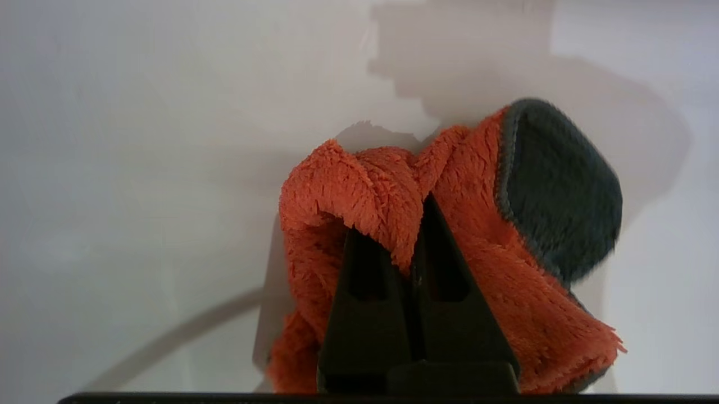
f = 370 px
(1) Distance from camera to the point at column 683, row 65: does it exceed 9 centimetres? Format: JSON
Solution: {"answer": true}
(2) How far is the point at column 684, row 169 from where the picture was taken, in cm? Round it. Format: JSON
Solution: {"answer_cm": 17}
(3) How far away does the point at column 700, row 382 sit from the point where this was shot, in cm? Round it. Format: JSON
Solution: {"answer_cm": 17}
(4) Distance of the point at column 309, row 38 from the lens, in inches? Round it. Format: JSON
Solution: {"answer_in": 6}
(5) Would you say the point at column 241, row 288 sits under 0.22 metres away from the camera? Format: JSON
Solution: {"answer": true}
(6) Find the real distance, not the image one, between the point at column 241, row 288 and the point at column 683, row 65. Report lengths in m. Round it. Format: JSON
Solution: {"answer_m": 0.21}
